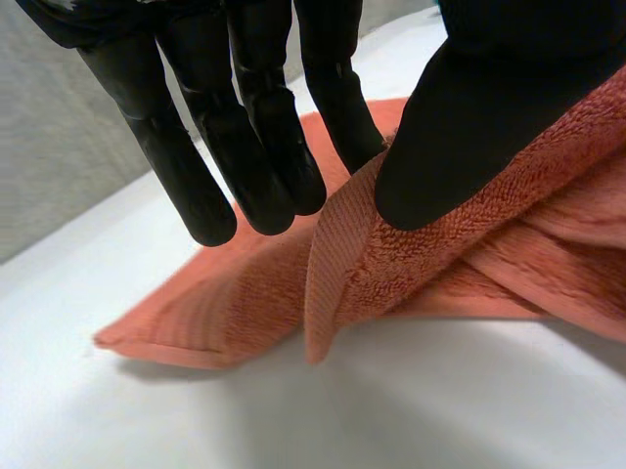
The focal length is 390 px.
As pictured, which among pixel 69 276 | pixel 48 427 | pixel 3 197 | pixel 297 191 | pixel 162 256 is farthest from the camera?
pixel 3 197

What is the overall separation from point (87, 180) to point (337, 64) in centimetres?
51.2

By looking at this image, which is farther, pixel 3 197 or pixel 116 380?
pixel 3 197

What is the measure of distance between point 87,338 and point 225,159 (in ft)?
0.580

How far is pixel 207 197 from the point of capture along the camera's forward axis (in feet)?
0.402

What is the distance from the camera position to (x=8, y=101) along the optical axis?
1.536 feet

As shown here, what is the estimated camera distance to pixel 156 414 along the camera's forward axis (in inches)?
6.44

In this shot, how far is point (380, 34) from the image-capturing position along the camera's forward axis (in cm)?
73.8

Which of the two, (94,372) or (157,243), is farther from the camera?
(157,243)

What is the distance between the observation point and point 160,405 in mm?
167

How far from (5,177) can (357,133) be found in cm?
52.5

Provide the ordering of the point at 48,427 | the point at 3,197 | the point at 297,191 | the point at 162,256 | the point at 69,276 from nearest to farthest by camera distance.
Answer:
1. the point at 297,191
2. the point at 48,427
3. the point at 162,256
4. the point at 69,276
5. the point at 3,197

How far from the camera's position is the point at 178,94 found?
58.4 cm

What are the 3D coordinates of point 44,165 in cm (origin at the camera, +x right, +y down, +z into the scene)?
(-35.6, -9.6, 50.2)

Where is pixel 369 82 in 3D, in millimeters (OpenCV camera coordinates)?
(66, -186, 457)

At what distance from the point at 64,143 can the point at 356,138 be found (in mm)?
513

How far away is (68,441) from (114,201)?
15.97 inches

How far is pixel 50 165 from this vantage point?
50.6cm

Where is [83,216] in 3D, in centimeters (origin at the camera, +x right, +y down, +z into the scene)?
(-31.7, -2.9, 52.4)

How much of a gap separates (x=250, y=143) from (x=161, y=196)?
1.092 feet

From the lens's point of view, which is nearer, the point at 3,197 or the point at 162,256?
the point at 162,256

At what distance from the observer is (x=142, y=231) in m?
0.356

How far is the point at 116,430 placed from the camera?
16.4 cm
